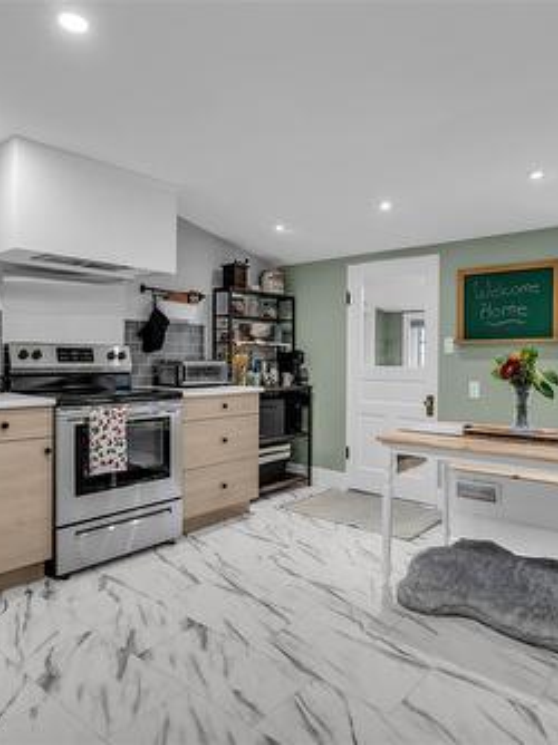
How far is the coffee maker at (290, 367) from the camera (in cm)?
493.6
